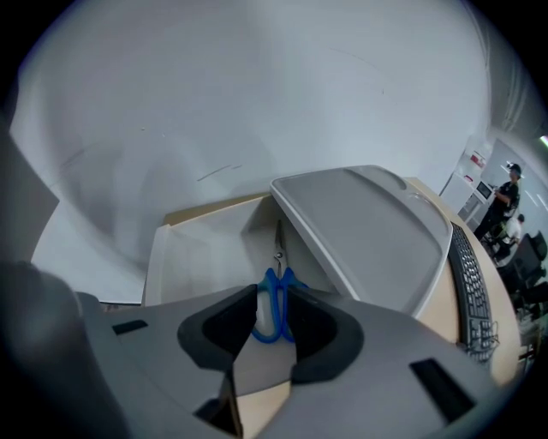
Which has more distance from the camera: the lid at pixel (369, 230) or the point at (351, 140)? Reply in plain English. Comparing how far the point at (351, 140) and the lid at pixel (369, 230) are from the camera, the farther is the point at (351, 140).
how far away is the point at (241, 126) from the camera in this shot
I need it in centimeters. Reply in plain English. Looking through the camera, the point at (241, 126) is about 18.8 cm away.
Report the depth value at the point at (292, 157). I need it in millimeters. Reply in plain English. Looking through the camera, the point at (292, 157) is about 254 mm away.
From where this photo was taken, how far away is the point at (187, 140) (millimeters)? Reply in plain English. In this image, the depth of the point at (187, 140) is roughly 175 mm.
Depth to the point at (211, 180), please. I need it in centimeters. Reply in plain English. Relative to the camera, the point at (211, 180) sits at a depth of 24.1 cm.
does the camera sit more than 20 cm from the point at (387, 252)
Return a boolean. false
